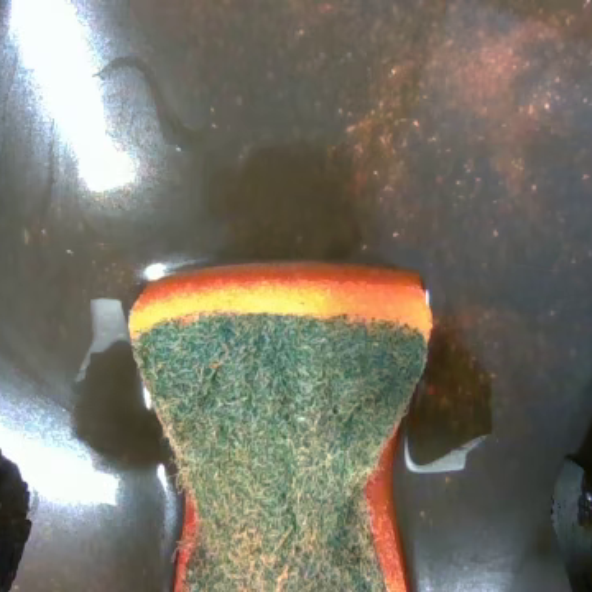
<question>depth of the sponge
No need to be exact. Reply in plain English.</question>
<answer>Somewhere near 9 cm.</answer>
<question>Using the camera on the wrist, should the hand be nudged up or down to point right at the sponge? Reply in plain English.</question>
<answer>Up, in the image.</answer>
